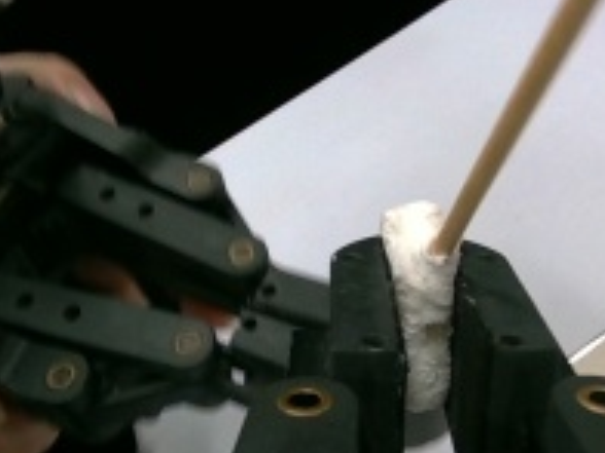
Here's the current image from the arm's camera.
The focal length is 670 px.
**delta depth the spot at [248, 220] vs the spot at [541, 174]?**
about 9.8 centimeters

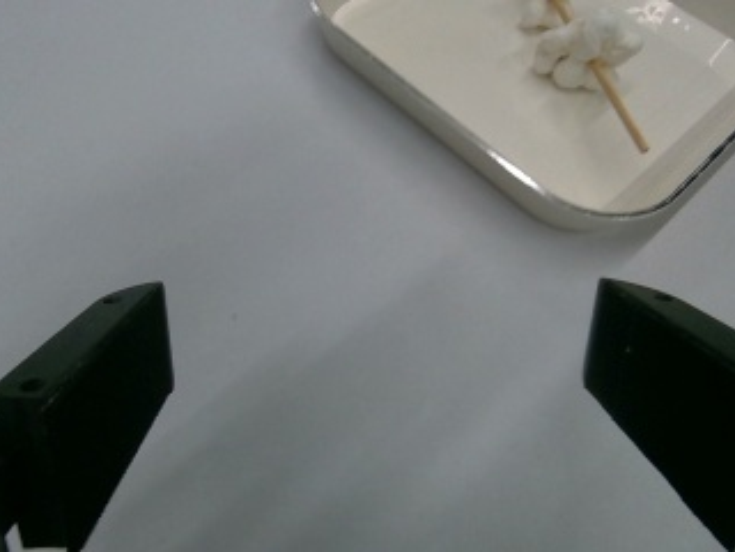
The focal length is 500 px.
**delta depth the spot at [681, 125] vs the spot at [701, 488]?**
about 11.6 centimeters

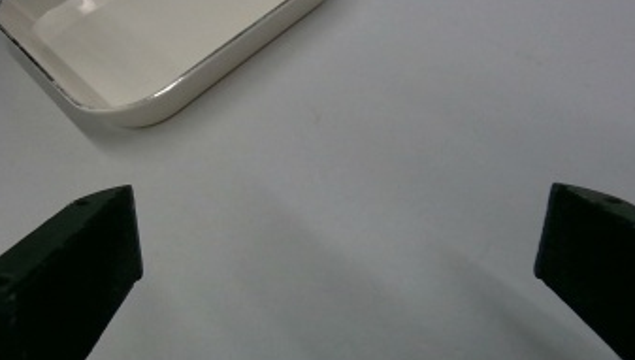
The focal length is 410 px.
**delta depth the spot at [515, 51] vs the spot at [541, 172]?**
about 3.2 centimeters

